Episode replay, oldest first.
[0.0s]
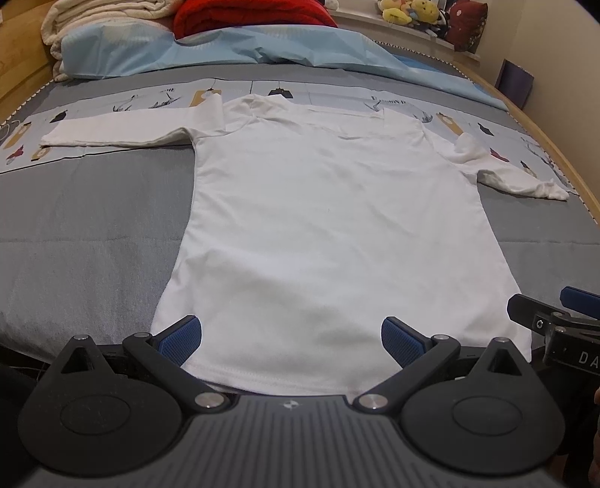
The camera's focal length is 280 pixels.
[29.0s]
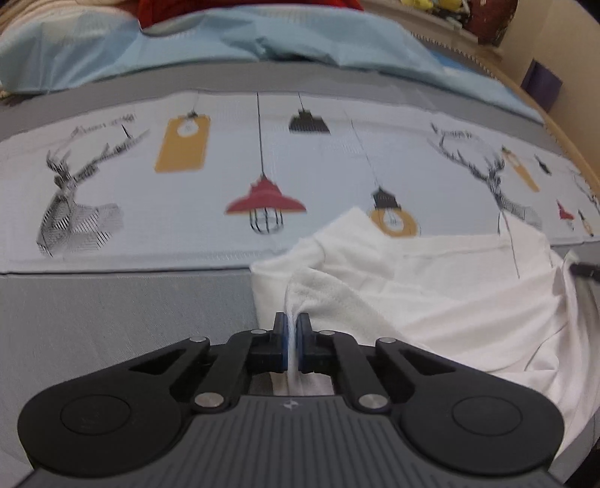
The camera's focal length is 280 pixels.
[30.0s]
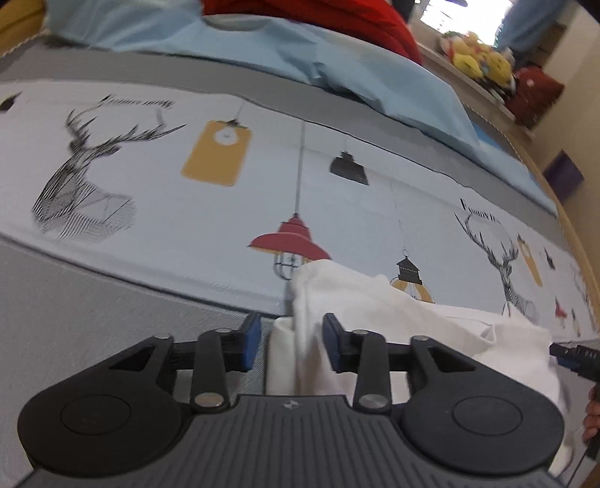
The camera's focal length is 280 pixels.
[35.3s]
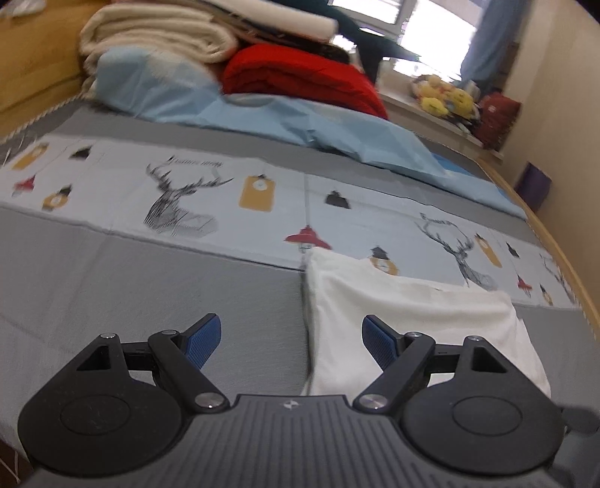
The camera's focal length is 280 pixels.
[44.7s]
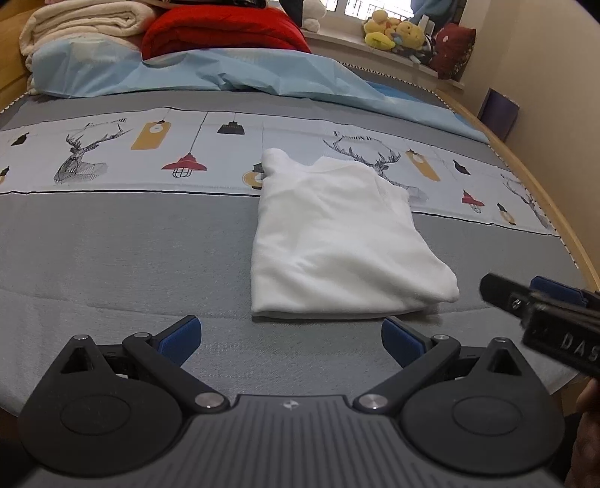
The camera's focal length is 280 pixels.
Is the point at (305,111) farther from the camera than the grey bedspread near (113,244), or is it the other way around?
That's the point at (305,111).
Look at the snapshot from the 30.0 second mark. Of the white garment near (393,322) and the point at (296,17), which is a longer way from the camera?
The point at (296,17) is further away.
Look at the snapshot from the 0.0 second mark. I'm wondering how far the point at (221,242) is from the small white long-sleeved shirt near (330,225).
Best guess: 0.135 m.
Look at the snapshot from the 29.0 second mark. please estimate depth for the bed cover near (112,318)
The depth is 0.201 m.
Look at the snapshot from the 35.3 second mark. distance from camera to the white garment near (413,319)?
0.385 m or so.
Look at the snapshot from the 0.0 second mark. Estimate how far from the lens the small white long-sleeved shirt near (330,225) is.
About 0.341 m from the camera.
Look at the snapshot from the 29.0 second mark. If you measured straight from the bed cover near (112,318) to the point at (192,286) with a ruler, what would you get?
Somewhere around 0.082 m.
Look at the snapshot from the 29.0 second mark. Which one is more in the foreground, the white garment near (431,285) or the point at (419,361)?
The point at (419,361).
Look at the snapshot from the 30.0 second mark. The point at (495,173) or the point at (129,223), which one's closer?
The nearer one is the point at (129,223).
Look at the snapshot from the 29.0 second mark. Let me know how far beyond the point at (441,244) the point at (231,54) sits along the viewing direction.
Looks like 0.198 m.
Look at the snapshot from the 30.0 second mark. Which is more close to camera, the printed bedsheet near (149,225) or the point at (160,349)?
That would be the point at (160,349).
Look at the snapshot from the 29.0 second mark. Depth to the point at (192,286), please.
Depth: 0.228 m.
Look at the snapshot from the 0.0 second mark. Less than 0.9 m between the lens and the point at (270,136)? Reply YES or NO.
YES.
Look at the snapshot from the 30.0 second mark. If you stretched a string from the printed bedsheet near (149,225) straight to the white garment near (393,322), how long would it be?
Roughly 0.228 m in a straight line.
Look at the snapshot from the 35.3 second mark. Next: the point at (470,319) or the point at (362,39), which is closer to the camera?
Looks like the point at (470,319).
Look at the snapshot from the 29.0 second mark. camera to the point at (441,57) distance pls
Approximately 0.727 m.
